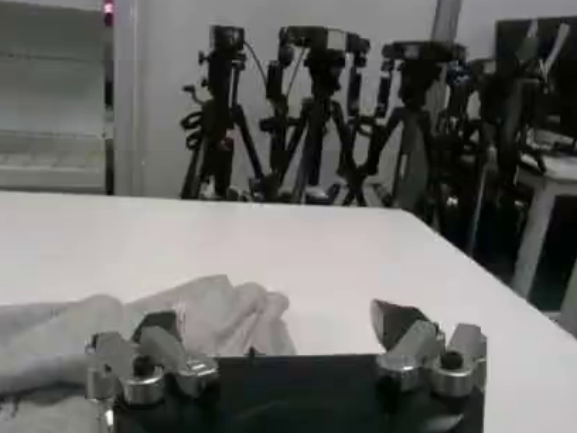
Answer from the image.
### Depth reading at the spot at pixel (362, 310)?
0.417 m.

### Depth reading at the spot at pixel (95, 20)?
1.237 m.

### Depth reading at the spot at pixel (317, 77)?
1.225 m.

